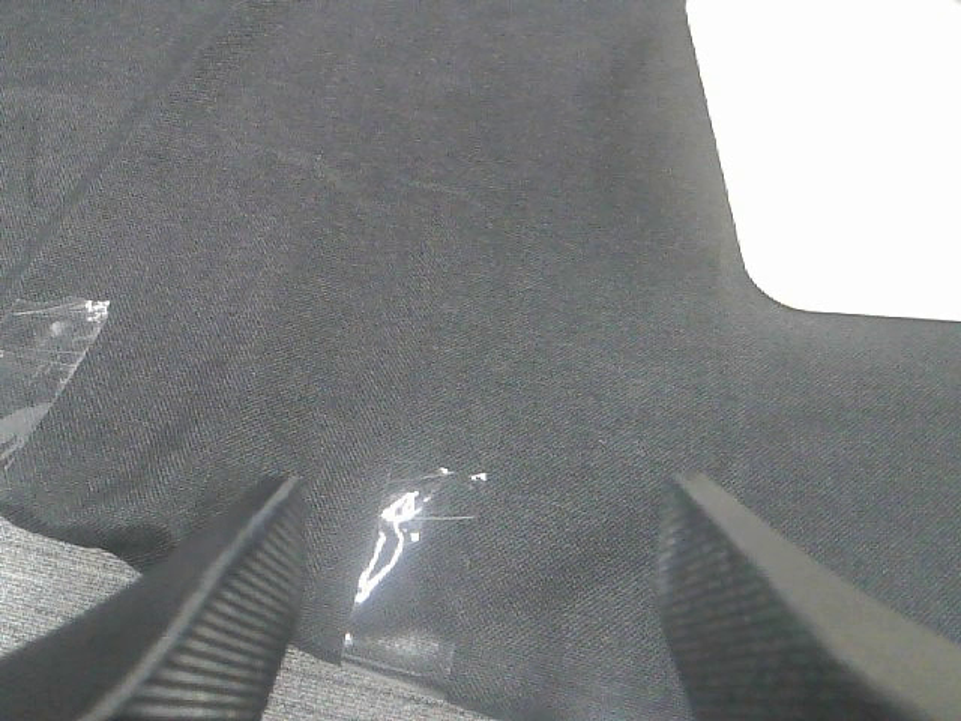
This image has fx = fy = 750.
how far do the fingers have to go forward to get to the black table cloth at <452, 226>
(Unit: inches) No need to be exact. 13 inches
